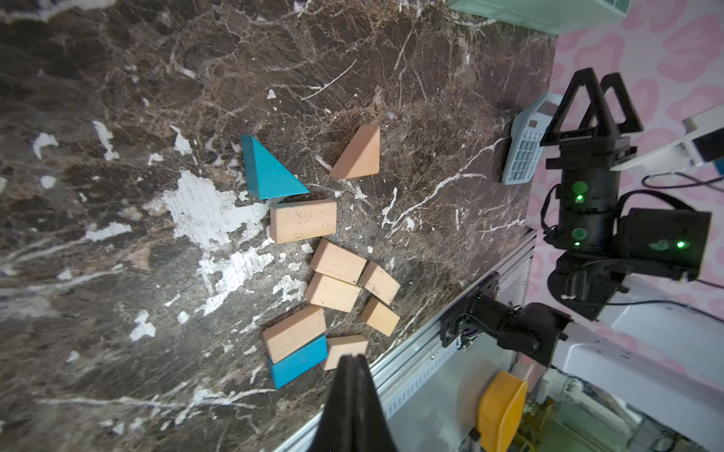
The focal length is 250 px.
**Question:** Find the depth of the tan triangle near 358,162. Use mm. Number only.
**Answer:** 223

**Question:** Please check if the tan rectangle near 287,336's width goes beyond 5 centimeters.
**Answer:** no

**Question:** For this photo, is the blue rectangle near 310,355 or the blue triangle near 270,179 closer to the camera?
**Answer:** blue triangle

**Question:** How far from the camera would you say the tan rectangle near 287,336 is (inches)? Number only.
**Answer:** 9.5

